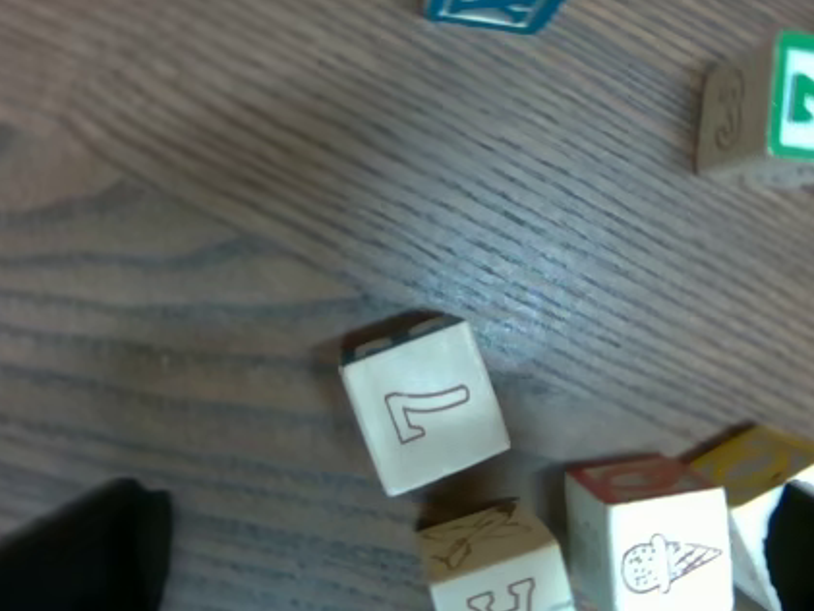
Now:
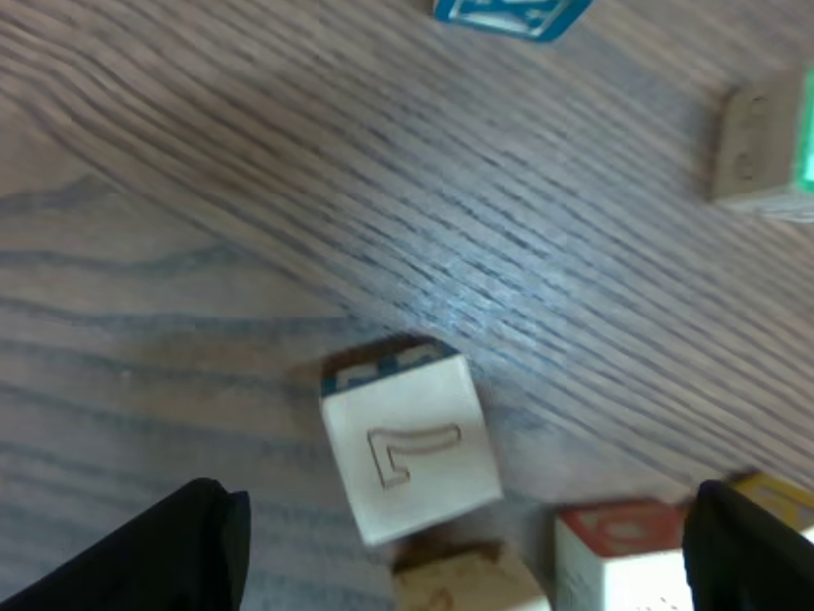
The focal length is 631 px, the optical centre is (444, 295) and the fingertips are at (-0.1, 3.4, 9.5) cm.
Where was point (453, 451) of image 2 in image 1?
[463, 409]
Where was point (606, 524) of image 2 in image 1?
[611, 476]
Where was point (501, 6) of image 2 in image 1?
[487, 3]
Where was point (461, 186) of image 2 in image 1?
[460, 171]
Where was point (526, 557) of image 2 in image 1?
[539, 510]
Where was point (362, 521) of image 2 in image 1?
[384, 476]
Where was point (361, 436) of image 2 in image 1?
[379, 400]
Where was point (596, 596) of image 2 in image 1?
[603, 538]
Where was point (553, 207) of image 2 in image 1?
[547, 186]
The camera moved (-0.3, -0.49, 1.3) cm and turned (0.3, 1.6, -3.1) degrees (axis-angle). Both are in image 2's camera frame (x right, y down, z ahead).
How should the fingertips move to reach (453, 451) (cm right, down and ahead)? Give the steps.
Match in image 1: (463, 409)
Lens distortion: small
With the camera's turn undone = (463, 409) rotated by (-0.3, -1.6, 3.1) degrees = (439, 413)
Shift in y = 413 - 451 = -38 px
Pixels from centre = 413 - 295 = 118 px
Depth = (focal length × move down - pixels from centre × move ahead) / shift = (631 × (-0.49) - 118 × 1.3) / (-38) = (-309.19 - 153.4) / (-38) = -462.59 / (-38) = 12.2 cm
Right of the camera = (x - centre x) × depth / focal length = (453 - 444) × 12.2 / 631 = 0.2 cm
Down from the camera = (y - centre y) × depth / focal length = (451 - 295) × 12.2 / 631 = 3.0 cm
From the fingertips = (right, down, depth) - fingertips = (0.2, 3.0, 12.2) - (-0.1, 3.4, 9.5) = (0.3, -0.4, 2.7) cm
Between the fingers? no
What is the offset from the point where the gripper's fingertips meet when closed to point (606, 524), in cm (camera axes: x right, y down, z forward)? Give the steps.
Match in image 1: (611, 476)
Lens distortion: small
With the camera's turn undone = (611, 476) rotated by (-0.3, -1.6, 3.1) degrees = (582, 487)
Shift in y = 487 - 524 = -37 px
Pixels from centre = 487 - 295 = 192 px
Depth = (focal length × move down - pixels from centre × move ahead) / shift = (631 × (-0.49) - 192 × 1.3) / (-37) = (-309.19 - 249.6) / (-37) = -558.79 / (-37) = 15.1 cm
Right of the camera = (x - centre x) × depth / focal length = (606 - 444) × 15.1 / 631 = 3.9 cm
Down from the camera = (y - centre y) × depth / focal length = (524 - 295) × 15.1 / 631 = 5.5 cm
From the fingertips = (right, down, depth) - fingertips = (3.9, 5.5, 15.1) - (-0.1, 3.4, 9.5) = (4.0, 2.1, 5.6) cm
Between the fingers? no
